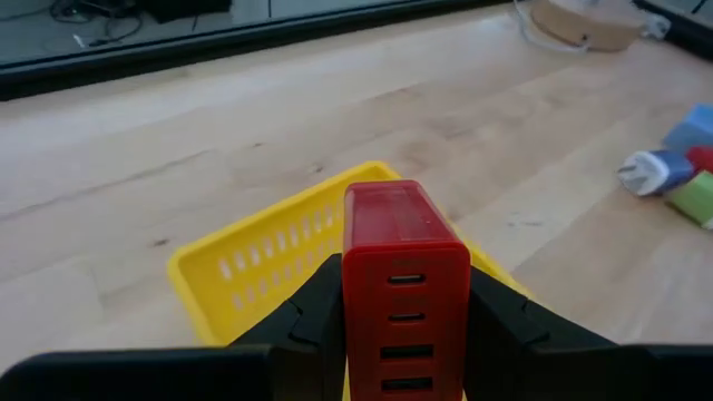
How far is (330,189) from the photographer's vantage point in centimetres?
17.9

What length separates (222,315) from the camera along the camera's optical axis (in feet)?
0.560

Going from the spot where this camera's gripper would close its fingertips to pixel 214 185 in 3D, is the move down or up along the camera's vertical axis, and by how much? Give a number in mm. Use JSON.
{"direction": "up", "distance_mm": 31}

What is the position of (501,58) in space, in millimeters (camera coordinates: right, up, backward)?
(164, 168, -414)

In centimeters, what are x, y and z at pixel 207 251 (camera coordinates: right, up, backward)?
(-6.3, -2.0, -15.0)

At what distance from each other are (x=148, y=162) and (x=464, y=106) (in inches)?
10.52

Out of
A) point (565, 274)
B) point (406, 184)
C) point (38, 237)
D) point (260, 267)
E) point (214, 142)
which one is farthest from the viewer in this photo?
point (214, 142)

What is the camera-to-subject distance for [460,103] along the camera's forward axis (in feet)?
1.123

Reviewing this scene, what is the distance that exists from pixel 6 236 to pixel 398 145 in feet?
0.825

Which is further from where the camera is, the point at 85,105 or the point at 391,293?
the point at 85,105

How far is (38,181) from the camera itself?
22.1cm

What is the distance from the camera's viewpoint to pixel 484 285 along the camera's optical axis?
0.082m

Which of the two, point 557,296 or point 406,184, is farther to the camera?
point 557,296

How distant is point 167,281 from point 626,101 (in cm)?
46.5

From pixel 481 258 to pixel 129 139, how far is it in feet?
0.809

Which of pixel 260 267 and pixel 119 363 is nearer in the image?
pixel 119 363

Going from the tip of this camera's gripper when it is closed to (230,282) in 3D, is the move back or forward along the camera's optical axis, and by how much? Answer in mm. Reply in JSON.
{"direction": "forward", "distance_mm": 57}

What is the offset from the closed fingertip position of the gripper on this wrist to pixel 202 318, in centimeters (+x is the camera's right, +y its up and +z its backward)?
(-6.7, -2.2, -1.9)

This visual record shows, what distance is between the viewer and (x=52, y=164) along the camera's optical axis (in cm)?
23.1

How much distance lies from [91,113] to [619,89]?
0.518 metres

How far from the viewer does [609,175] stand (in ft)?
0.994

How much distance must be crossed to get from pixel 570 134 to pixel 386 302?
333 mm

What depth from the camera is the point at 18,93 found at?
0.861 feet

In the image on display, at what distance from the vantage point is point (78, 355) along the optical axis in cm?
3.6

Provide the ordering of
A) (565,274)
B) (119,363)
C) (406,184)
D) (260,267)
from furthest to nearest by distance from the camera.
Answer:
(565,274)
(260,267)
(406,184)
(119,363)

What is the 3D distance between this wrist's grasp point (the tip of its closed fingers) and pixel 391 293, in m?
0.033

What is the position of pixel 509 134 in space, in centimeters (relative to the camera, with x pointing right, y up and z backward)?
(13.4, 6.3, -32.1)
